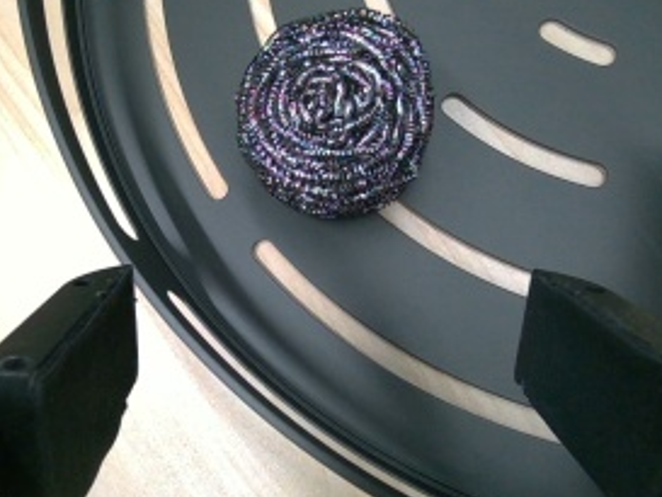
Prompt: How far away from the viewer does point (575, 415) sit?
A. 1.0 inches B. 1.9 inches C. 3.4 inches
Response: C

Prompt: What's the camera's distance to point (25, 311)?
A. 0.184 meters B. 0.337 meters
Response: A

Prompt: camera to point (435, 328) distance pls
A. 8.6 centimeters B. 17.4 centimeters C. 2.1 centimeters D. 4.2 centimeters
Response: B

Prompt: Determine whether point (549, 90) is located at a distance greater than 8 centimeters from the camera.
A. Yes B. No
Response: A

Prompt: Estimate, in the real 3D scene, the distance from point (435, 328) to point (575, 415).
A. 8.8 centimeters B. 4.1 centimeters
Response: A

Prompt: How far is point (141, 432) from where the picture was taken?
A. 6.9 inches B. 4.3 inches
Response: A

